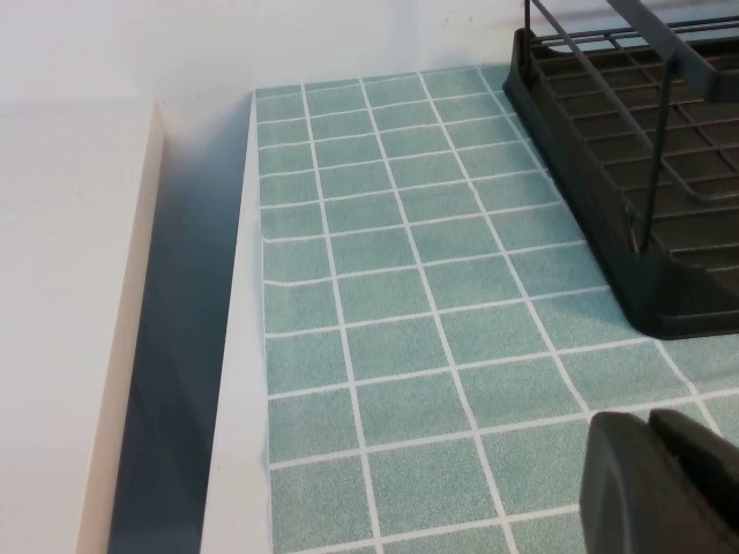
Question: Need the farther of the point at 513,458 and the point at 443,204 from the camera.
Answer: the point at 443,204

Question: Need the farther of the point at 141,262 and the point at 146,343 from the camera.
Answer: the point at 146,343

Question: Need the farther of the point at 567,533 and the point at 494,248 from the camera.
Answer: the point at 494,248

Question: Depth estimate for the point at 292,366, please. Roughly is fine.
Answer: 37 centimeters

